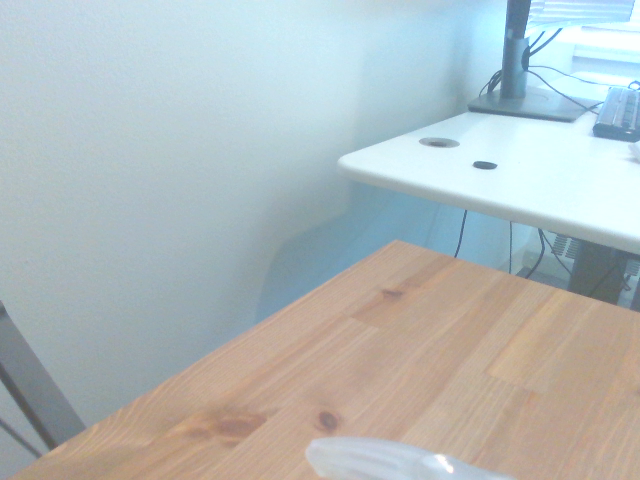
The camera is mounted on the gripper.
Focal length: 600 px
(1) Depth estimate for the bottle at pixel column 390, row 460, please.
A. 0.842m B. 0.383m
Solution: B. 0.383m
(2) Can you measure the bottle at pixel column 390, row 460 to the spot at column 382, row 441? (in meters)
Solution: 0.018m
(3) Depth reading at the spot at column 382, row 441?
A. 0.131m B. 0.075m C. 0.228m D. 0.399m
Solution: D. 0.399m
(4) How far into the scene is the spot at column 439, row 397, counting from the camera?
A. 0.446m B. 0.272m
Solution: A. 0.446m
